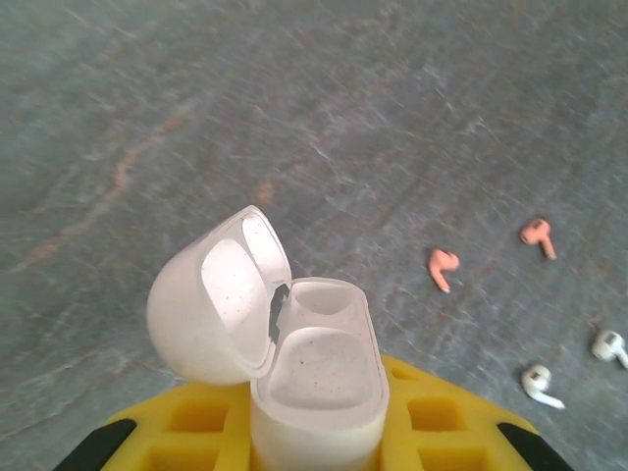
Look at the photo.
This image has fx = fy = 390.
Identify the one closer to the camera: the surface at 412,40 or the white charging case at 319,368.
=> The white charging case at 319,368.
Tell me how far it is between the surface at 479,270 and the white charging case at 319,368. [centimeters]
=> Roughly 27.7 centimeters.
Am I right that the surface at 462,78 is closer to the camera than the surface at 103,104, or not? Answer yes or no.
=> No.
